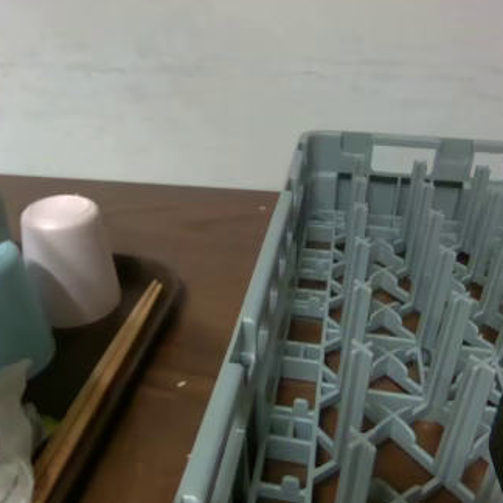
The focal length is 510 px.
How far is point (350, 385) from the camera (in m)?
0.240
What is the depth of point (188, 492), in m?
0.159
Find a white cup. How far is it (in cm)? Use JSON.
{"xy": [65, 244], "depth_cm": 35.7}
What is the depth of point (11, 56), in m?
0.599
